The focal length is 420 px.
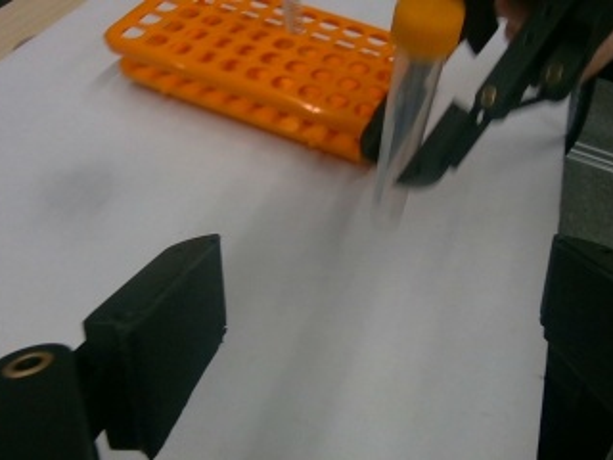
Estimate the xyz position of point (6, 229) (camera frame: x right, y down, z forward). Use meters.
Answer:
(-0.202, -0.001, 0.301)

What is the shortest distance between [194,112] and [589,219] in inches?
44.48

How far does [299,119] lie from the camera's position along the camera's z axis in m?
0.330

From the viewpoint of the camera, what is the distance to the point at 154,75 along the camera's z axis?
359 mm

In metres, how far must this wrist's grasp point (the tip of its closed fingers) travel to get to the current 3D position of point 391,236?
0.191

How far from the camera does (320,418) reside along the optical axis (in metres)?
0.233

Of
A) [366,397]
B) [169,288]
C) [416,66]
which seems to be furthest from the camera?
[366,397]

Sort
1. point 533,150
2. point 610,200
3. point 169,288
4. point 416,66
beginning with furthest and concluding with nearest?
point 610,200 > point 533,150 > point 416,66 > point 169,288

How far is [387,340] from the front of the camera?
257 mm

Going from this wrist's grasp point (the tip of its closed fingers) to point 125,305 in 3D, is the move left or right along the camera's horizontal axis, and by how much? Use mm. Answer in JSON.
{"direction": "left", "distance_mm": 50}

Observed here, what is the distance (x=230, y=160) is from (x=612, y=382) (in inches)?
11.86

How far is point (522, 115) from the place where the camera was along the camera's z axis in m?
0.368

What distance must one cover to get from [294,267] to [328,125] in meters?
0.107

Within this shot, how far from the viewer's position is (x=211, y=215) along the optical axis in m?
0.307

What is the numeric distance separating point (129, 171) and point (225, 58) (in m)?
0.114

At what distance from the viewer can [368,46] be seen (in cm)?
34.4

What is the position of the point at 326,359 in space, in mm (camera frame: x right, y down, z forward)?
(13, 78, 251)

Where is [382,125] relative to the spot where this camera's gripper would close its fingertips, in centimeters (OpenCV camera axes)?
(1.2, -5.2, 6.3)

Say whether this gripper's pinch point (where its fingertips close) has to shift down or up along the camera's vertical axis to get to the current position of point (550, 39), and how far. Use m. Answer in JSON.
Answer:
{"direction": "up", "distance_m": 0.073}

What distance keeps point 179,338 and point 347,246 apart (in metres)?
0.222

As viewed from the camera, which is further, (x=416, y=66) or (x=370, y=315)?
(x=370, y=315)

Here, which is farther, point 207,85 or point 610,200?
point 610,200

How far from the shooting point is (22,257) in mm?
289

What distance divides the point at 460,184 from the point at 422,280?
0.096 meters

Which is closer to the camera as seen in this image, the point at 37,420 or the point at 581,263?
the point at 37,420

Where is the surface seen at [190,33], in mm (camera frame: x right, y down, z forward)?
(-94, -161, 350)

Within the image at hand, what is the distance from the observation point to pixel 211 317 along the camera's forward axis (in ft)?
0.298
